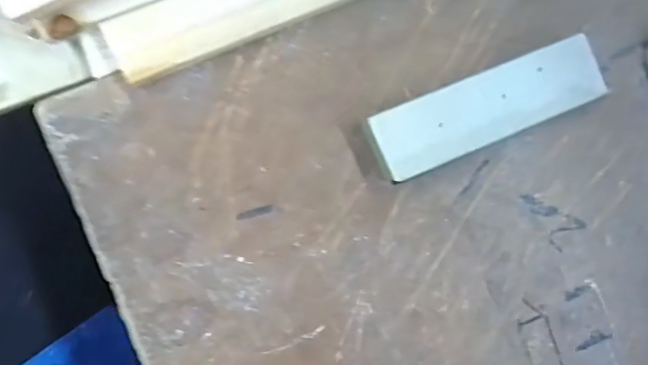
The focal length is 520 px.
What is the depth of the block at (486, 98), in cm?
24.0
